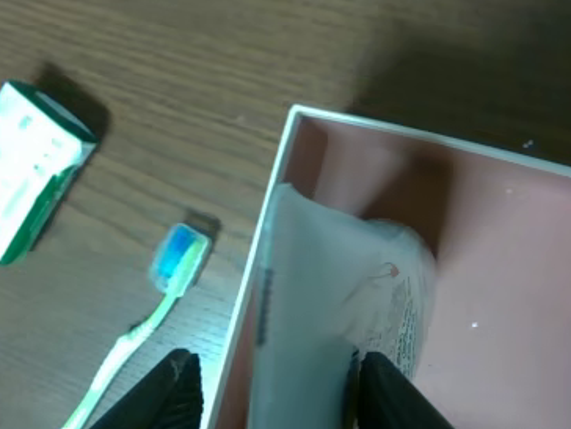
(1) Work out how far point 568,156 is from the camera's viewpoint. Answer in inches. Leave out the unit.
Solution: 9
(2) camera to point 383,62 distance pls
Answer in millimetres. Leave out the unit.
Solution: 256
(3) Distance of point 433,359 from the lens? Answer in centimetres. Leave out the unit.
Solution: 25
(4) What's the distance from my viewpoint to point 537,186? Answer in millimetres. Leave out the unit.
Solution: 240
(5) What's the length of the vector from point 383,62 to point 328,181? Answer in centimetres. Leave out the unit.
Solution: 7
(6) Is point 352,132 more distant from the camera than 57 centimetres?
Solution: no
